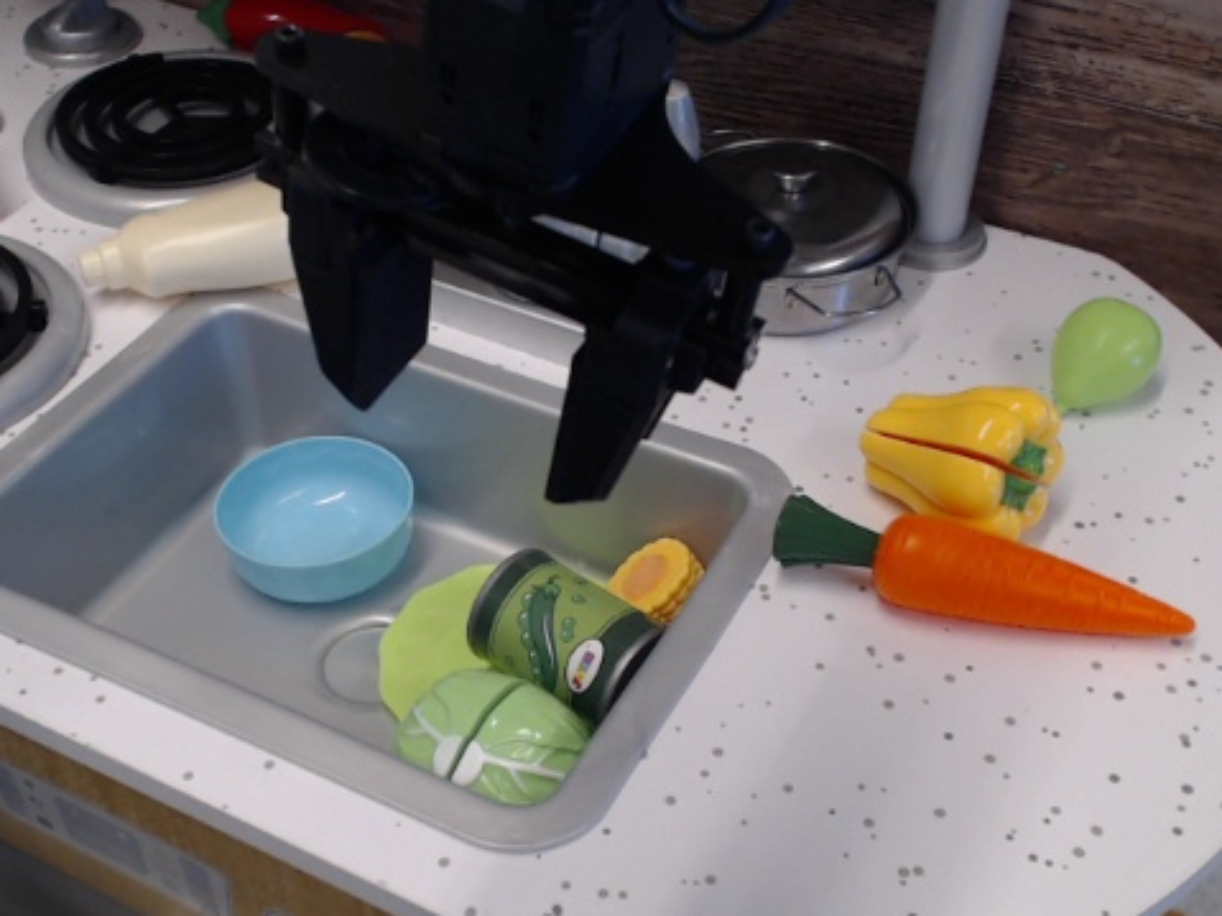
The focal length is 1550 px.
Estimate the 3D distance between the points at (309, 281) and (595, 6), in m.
0.08
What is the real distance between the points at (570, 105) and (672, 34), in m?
0.04
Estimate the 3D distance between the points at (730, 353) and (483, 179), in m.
0.05
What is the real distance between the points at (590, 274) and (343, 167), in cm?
4.9
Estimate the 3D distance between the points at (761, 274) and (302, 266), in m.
0.09
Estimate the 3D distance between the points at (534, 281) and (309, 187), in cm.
4.3
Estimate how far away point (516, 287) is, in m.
0.28
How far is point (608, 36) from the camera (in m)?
0.24
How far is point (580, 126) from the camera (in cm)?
25.1
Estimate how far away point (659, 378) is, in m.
0.27
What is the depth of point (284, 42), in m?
0.28
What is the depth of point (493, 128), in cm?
25.3
